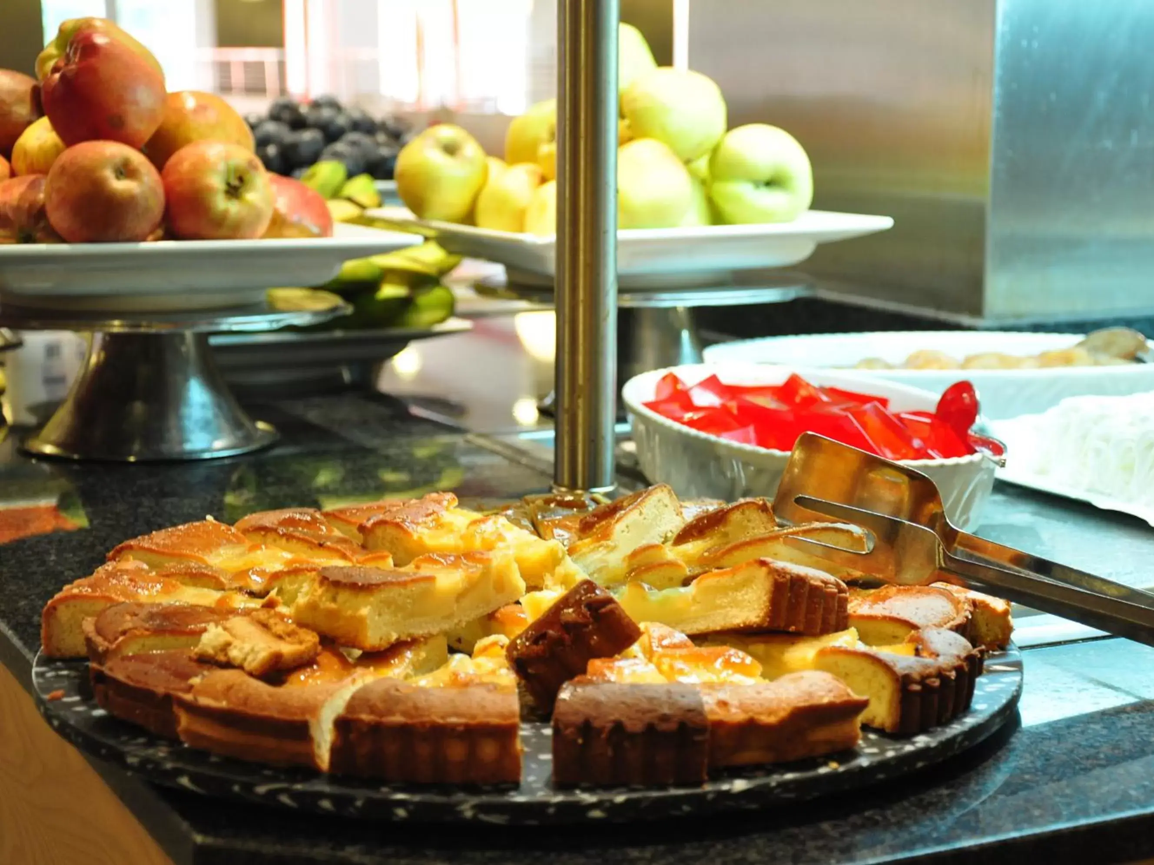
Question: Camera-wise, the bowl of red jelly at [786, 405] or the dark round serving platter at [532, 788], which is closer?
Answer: dark round serving platter

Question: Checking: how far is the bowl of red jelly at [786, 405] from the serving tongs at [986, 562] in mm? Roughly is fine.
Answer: 249

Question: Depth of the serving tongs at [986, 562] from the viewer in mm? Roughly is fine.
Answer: 928

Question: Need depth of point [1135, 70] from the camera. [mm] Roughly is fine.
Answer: 1624

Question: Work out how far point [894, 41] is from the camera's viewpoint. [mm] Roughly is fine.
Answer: 1659

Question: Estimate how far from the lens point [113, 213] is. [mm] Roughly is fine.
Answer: 1209

